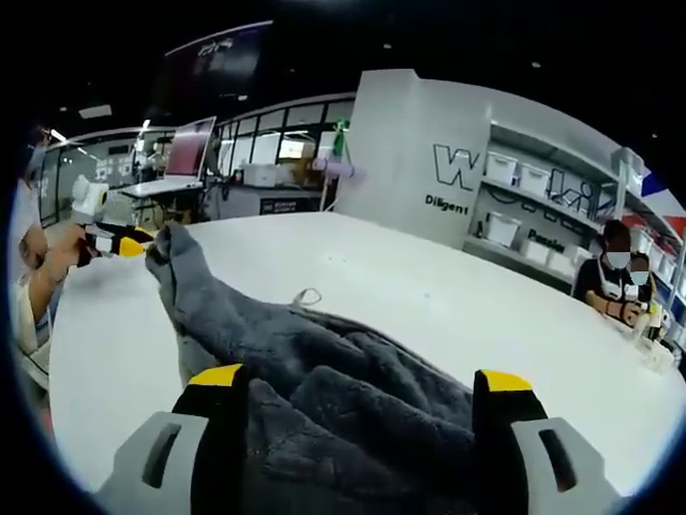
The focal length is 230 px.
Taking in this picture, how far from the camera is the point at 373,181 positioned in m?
2.692

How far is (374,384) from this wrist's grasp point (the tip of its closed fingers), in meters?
0.075

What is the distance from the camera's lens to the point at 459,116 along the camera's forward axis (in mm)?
2040

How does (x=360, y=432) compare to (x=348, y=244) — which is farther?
(x=348, y=244)

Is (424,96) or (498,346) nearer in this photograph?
(498,346)

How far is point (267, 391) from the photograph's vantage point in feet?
0.482

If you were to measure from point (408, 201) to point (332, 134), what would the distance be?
2.089 m

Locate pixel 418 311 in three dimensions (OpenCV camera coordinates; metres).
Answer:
(0.105, 0.071, 0.369)

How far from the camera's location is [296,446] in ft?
0.357

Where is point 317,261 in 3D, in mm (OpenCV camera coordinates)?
(-85, -18, 501)

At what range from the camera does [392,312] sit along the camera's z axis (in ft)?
1.158

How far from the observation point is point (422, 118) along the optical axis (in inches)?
87.85

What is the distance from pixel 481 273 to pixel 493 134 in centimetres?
194.2

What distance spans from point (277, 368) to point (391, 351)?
0.113 meters

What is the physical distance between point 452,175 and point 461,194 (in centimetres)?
24.6

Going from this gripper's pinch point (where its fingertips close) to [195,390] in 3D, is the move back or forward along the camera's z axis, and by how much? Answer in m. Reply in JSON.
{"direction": "back", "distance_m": 0.051}

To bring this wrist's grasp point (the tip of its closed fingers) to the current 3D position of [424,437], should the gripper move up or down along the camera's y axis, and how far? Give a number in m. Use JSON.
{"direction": "down", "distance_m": 0.052}

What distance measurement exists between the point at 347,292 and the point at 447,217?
2418 mm

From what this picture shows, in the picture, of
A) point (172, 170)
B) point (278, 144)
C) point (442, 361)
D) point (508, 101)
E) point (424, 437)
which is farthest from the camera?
point (278, 144)

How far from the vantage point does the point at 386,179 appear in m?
2.622

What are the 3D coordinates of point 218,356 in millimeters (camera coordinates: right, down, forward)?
(-128, 81, 173)

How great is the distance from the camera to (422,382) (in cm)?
19.6

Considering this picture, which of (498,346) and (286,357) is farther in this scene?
(498,346)

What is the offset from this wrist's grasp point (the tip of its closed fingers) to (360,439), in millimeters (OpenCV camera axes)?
(-8, 62, -2)

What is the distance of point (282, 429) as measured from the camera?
0.119m

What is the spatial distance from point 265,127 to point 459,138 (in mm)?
4369

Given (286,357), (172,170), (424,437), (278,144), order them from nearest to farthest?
(424,437) < (286,357) < (172,170) < (278,144)
